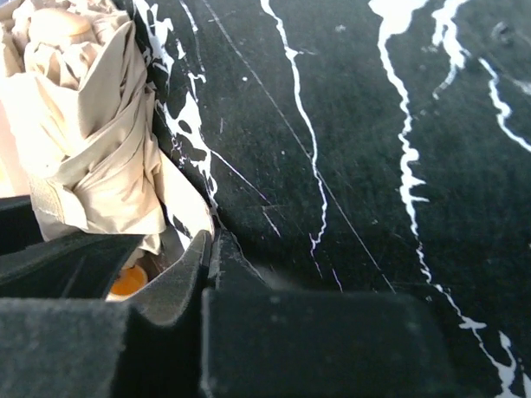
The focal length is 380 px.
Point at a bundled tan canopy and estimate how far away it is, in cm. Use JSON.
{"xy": [60, 51], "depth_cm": 12.9}
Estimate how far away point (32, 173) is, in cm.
15.8
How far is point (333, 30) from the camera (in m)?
0.086
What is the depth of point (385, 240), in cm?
9.2
